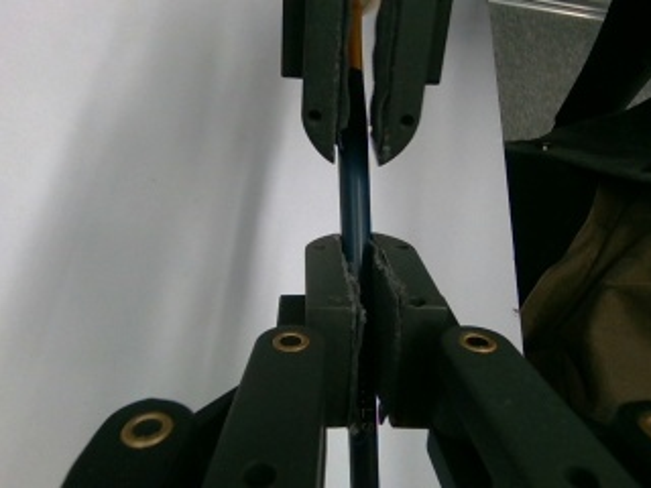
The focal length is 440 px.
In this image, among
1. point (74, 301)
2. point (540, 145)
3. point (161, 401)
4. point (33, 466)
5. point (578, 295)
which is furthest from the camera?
point (540, 145)

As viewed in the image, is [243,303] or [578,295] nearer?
[243,303]

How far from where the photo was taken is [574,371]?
0.282 meters

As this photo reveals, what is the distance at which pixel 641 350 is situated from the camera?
261 millimetres

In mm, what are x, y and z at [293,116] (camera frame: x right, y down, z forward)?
(-17, -66, 230)

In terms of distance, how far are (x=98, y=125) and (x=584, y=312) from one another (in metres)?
0.309

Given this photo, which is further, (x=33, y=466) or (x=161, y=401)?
(x=33, y=466)

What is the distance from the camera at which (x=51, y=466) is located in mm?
161

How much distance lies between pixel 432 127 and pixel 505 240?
71 millimetres

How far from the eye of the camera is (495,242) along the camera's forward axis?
0.704 ft

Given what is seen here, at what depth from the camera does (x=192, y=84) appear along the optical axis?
0.230 m

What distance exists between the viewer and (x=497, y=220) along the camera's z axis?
0.219 m

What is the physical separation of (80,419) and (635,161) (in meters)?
0.396

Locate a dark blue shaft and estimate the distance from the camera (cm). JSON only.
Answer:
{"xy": [354, 194], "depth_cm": 9.7}

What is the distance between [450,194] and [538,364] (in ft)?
0.527

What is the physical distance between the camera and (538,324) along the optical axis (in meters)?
0.317

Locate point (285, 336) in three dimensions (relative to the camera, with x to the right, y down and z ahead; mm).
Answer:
(-7, 16, 74)

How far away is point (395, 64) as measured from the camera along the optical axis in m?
0.099
